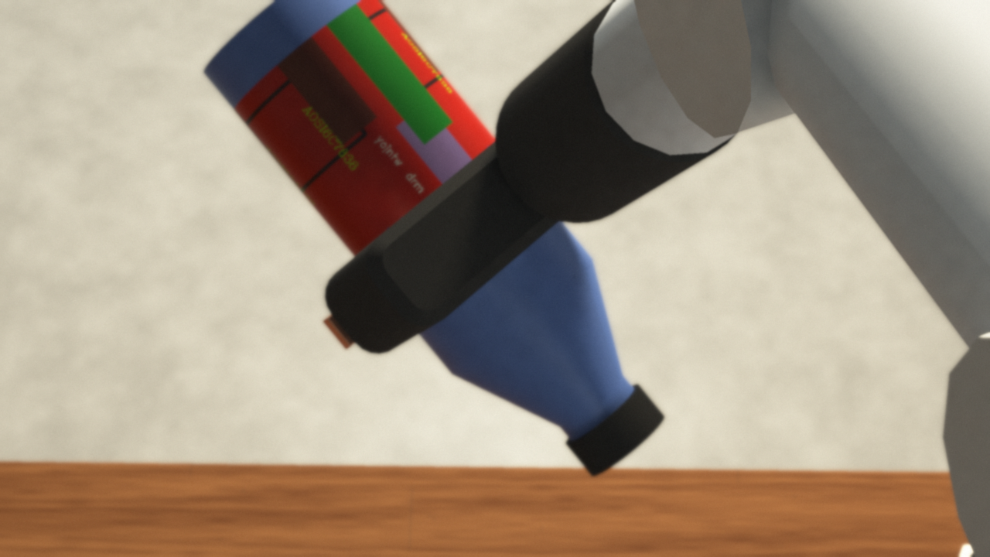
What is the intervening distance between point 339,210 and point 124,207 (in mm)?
1522

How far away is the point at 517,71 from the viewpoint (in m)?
2.18

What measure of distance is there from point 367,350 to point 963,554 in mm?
383

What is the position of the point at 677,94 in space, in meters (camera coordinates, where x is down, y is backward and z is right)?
(-0.037, -0.382, 0.036)

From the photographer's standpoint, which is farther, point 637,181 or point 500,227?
point 500,227

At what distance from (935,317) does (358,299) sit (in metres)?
1.55

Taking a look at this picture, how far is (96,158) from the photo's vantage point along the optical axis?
2.10 meters

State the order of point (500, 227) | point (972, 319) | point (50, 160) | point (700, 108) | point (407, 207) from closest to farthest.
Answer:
1. point (972, 319)
2. point (700, 108)
3. point (500, 227)
4. point (407, 207)
5. point (50, 160)

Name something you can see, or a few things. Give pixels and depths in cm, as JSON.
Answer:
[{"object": "bottle", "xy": [387, 157], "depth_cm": 57.1}]

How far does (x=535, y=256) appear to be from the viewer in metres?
0.58

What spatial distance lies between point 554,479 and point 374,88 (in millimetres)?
319

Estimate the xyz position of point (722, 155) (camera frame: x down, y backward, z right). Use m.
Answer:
(-0.134, -2.107, 0.250)

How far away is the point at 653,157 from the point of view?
17.04 inches

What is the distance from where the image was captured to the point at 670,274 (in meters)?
2.01

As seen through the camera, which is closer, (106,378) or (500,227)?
(500,227)

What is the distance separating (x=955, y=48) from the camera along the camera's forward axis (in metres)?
0.29

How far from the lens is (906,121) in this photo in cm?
29.3

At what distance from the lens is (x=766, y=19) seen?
34.1cm
